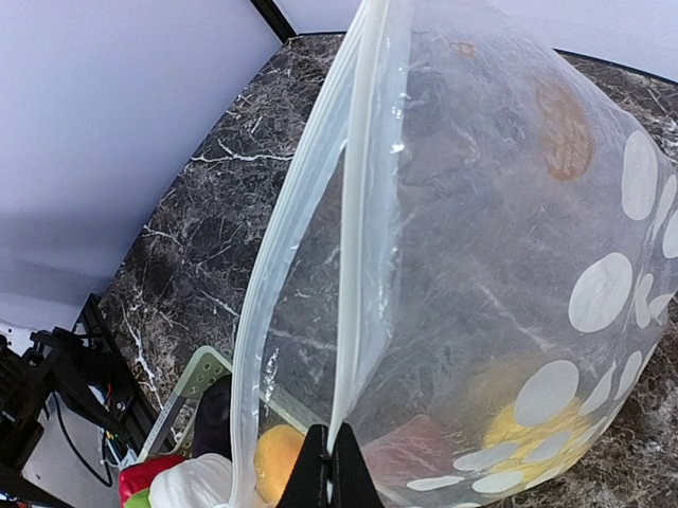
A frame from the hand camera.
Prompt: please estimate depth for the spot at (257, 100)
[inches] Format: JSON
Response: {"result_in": 25.1}

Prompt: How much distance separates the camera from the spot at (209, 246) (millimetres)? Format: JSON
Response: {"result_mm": 517}

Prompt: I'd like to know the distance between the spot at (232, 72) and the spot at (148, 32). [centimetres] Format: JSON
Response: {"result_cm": 20.9}

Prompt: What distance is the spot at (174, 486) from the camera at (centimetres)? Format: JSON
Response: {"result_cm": 18.6}

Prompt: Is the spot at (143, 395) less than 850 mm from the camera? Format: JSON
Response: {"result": true}

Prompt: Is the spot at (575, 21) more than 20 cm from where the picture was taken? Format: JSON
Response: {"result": true}

